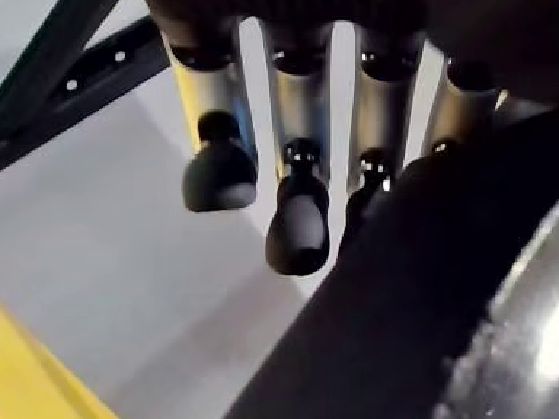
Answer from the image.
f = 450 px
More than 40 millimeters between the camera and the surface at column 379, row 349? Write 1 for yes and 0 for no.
1

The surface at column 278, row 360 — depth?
6.4 centimeters.

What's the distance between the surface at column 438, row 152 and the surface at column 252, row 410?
Looks like 5.7 centimeters.

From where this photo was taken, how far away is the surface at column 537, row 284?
The depth is 14.2 centimeters.

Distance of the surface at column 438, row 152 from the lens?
Roughly 8.5 centimeters.

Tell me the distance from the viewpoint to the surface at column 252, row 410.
About 5.8 centimeters from the camera.

